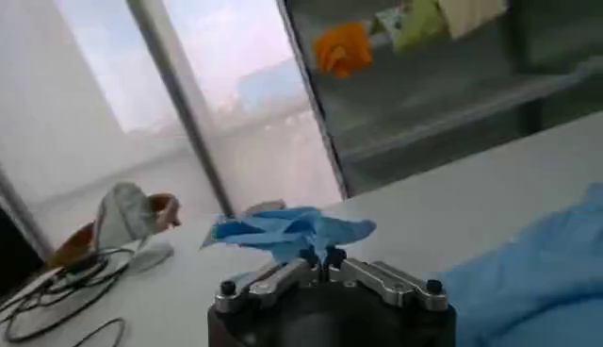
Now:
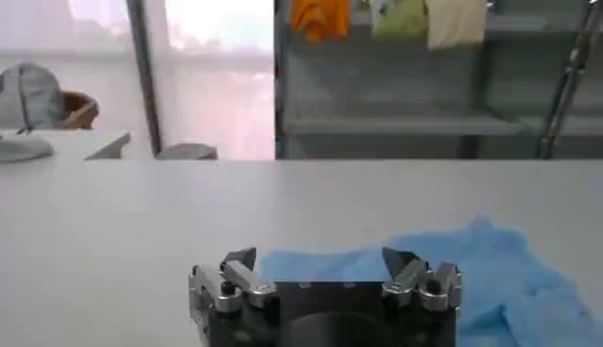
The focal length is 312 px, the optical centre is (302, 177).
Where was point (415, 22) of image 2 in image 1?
[431, 21]
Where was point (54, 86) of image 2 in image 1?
[140, 195]
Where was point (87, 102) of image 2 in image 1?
[168, 199]
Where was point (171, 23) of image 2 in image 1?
[211, 107]
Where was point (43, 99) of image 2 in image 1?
[136, 209]
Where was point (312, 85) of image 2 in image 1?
[351, 113]
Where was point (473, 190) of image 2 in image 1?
[570, 160]
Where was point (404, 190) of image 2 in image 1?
[498, 184]
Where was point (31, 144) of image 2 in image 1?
[157, 249]
